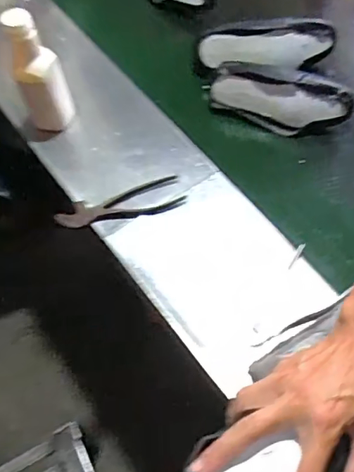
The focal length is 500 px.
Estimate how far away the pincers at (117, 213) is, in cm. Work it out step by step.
Edge pixels: (53, 218), (177, 181)
Real size ≈ 20.4 cm
Size in pixels = √((177 − 53)² + (218 − 181)²) = 129 px
Distance = focal length × real size / size in pixels = 500 × 20.4 / 129 = 79.1 cm
